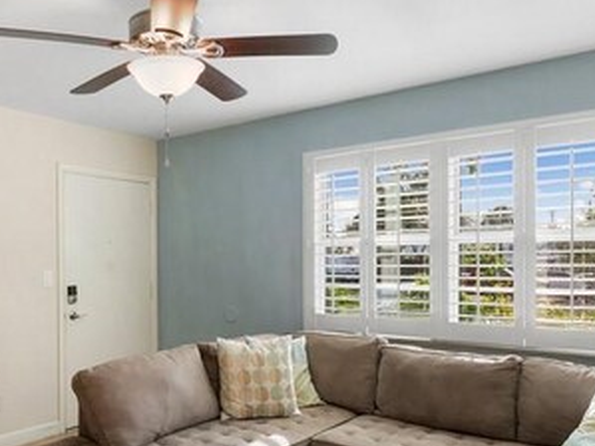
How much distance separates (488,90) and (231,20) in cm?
175

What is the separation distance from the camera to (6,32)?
1904mm

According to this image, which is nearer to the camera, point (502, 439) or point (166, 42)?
point (166, 42)

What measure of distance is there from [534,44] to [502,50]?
0.15 meters

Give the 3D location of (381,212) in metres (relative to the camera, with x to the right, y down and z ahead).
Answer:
(0.53, -0.06, 4.00)

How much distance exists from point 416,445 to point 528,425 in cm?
55

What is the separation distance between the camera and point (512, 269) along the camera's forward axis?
353 centimetres

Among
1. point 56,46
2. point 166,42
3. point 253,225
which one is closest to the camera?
point 166,42

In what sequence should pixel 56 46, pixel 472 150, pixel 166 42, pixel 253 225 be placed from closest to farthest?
pixel 166 42, pixel 56 46, pixel 472 150, pixel 253 225

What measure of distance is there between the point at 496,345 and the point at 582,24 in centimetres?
174

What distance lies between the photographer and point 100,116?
417cm

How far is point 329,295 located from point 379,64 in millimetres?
1614

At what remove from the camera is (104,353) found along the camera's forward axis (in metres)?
4.45

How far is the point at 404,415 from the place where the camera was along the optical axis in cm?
323

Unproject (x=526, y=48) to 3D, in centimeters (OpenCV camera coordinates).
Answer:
(117, -90, 332)

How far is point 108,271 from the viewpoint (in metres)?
4.53

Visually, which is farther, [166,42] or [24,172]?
[24,172]

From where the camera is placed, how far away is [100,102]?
3.82 metres

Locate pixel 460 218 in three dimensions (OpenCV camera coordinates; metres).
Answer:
(0.97, -0.02, 3.71)

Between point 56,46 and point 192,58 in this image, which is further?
point 56,46

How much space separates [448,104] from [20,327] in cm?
326

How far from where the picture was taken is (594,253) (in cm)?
332

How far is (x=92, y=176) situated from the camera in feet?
14.6
